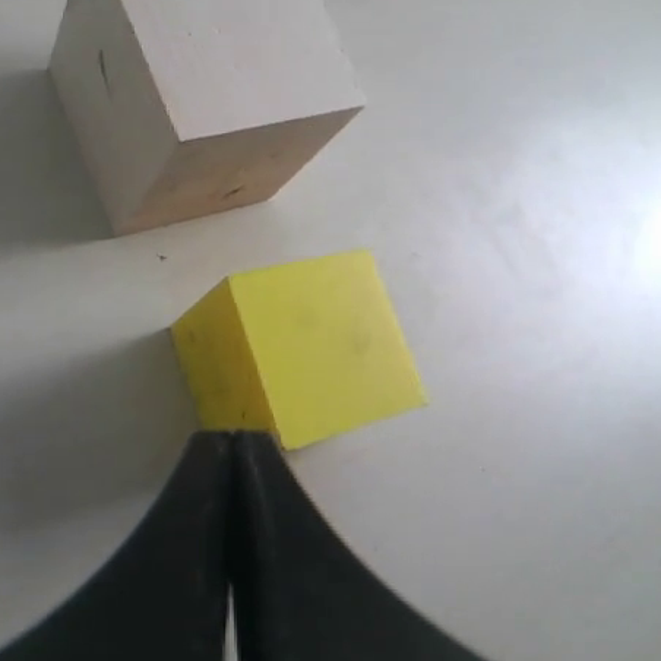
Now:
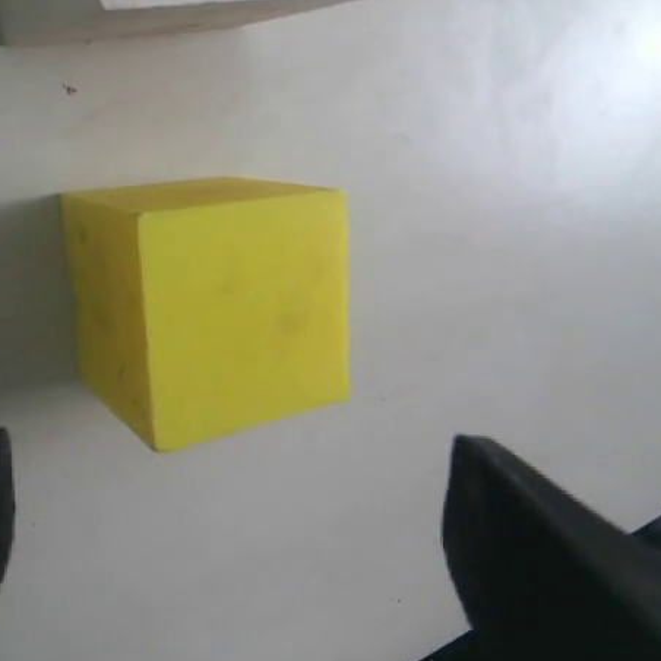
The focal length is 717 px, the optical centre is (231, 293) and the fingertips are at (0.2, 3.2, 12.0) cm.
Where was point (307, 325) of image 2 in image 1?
[372, 346]
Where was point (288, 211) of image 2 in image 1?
[333, 263]
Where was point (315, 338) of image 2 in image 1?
[383, 355]
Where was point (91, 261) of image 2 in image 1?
[202, 350]
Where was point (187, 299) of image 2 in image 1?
[277, 330]
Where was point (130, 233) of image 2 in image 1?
[225, 292]
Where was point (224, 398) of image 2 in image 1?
[327, 405]
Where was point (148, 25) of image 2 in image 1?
[205, 190]
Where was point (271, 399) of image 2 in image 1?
[364, 406]
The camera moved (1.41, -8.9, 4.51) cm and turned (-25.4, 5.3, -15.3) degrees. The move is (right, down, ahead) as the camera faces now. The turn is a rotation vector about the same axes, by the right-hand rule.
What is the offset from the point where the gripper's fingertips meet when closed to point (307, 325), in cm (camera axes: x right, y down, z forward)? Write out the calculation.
Match in image 1: (372, 346)
Lens distortion: small
Corrected for the turn = (372, 346) rotated by (25.4, -5.3, 15.3) degrees = (334, 50)
Shift in y = 50 - 325 = -275 px
Pixels from centre = 50 - 293 = -243 px
Depth = (focal length * move down - pixels from centre * move ahead) / shift = (717 * (-8.9) - (-243) * 4.51) / (-275) = (-6381.3 - (-1095.93)) / (-275) = -5285.37 / (-275) = 19.2 cm
Right of the camera = (x - centre x) * depth / focal length = (307 - 231) * 19.2 / 717 = 2.0 cm
Down from the camera = (y - centre y) * depth / focal length = (325 - 293) * 19.2 / 717 = 0.9 cm
Offset = (right, down, depth) - fingertips = (2.0, 0.9, 19.2) - (0.2, 3.2, 12.0) = (1.8, -2.3, 7.2) cm
Between the fingers? no
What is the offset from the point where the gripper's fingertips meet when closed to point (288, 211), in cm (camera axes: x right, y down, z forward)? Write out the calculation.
Match in image 1: (333, 263)
Lens distortion: small
Corrected for the turn = (333, 263) rotated by (25.4, -5.3, 15.3) degrees = (324, -55)
Shift in y = -55 - 211 = -266 px
Pixels from centre = -55 - 293 = -348 px
Depth = (focal length * move down - pixels from centre * move ahead) / shift = (717 * (-8.9) - (-348) * 4.51) / (-266) = (-6381.3 - (-1569.48)) / (-266) = -4811.82 / (-266) = 18.1 cm
Right of the camera = (x - centre x) * depth / focal length = (288 - 231) * 18.1 / 717 = 1.4 cm
Down from the camera = (y - centre y) * depth / focal length = (211 - 293) * 18.1 / 717 = -2.1 cm
Offset = (right, down, depth) - fingertips = (1.4, -2.1, 18.1) - (0.2, 3.2, 12.0) = (1.2, -5.3, 6.1) cm
Between the fingers? no
